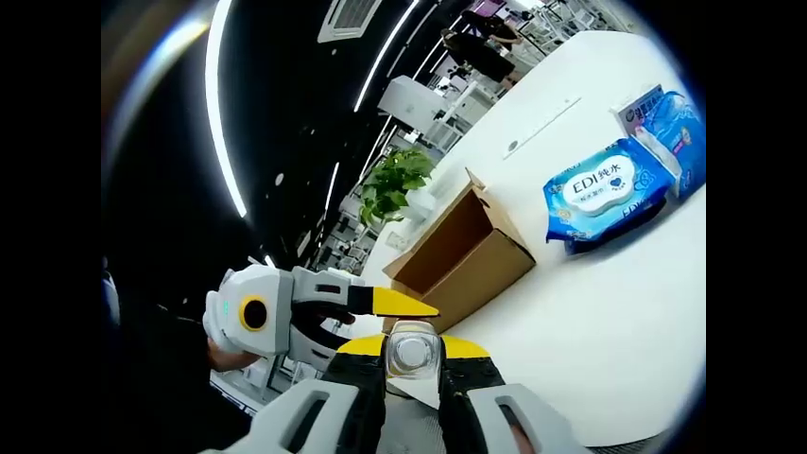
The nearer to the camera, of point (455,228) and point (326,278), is point (326,278).
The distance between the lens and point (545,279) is 21.0 cm.
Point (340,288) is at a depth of 14.8 cm.
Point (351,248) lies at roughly 491.2 cm from the camera.
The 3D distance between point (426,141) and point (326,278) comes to 351.8 cm.
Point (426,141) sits 316.0 cm from the camera.
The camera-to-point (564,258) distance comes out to 19.6 cm.
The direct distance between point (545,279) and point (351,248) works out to 501.1 cm.
